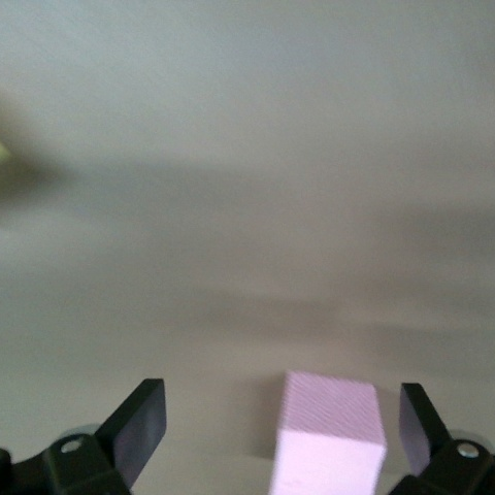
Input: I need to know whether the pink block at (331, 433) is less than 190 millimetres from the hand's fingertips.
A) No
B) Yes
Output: B) Yes
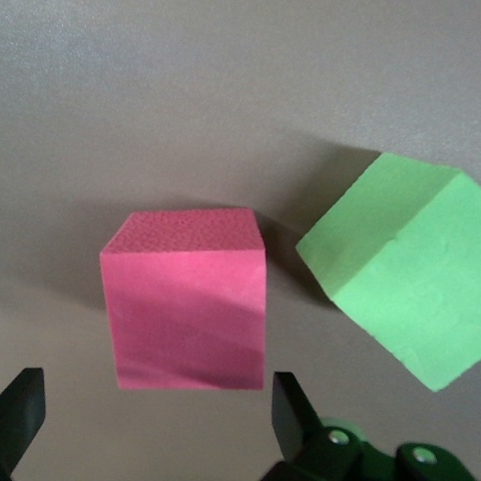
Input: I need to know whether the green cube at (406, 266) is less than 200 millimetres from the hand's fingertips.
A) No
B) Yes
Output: B) Yes
